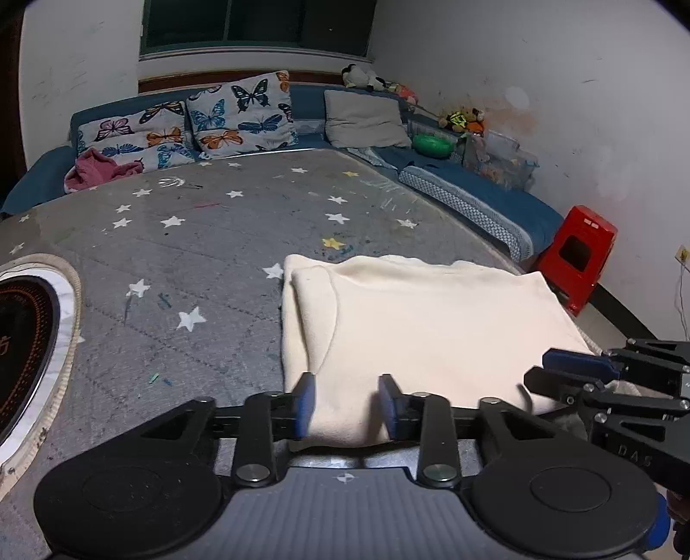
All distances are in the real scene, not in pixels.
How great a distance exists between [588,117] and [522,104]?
0.461 metres

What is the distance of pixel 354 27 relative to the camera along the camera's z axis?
2.161m

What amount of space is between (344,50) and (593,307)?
2.930 m

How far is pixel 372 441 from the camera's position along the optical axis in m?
0.159

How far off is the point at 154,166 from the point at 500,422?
5.232 ft

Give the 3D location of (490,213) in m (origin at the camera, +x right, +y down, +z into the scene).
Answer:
(0.654, -0.409, 1.316)

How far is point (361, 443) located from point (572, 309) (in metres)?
1.763

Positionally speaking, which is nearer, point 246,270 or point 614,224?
point 246,270

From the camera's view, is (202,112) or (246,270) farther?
(202,112)

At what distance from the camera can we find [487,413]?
0.086 metres

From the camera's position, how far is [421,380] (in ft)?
0.595

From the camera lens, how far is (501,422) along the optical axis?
0.080 m

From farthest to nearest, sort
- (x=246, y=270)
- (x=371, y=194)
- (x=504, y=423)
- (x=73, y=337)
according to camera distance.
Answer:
(x=371, y=194), (x=246, y=270), (x=73, y=337), (x=504, y=423)

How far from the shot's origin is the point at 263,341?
21.7 centimetres

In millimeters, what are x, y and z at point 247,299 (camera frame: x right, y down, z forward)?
(-80, -3, 247)

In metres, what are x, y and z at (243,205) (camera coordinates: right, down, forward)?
(-0.126, -0.119, 0.366)

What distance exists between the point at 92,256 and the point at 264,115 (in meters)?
1.643

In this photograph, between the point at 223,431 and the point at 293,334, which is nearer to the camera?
the point at 223,431

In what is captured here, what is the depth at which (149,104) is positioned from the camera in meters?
1.206

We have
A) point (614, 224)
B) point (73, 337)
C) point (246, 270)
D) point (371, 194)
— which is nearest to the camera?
point (73, 337)

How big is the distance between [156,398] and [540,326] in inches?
11.76

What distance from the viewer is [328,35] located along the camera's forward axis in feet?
6.959

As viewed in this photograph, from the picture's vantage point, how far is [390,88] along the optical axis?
2.067m
